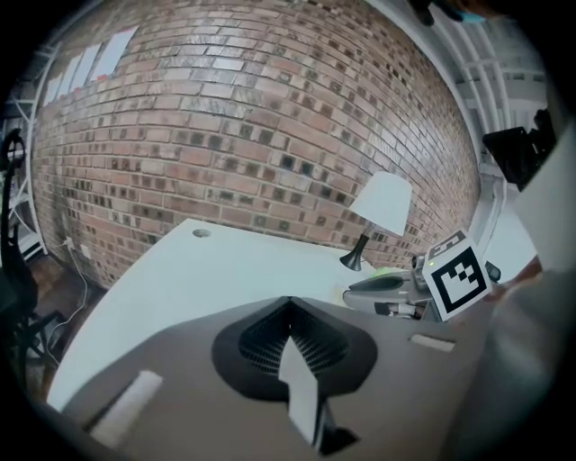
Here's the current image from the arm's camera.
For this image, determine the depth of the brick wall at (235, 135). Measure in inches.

15.0in

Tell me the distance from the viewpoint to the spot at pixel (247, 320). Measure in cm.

6.4cm

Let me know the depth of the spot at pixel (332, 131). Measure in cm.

43.3cm

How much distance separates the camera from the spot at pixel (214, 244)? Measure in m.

0.364m

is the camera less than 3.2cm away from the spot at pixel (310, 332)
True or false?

False

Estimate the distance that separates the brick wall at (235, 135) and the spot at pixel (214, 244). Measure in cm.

35.8cm

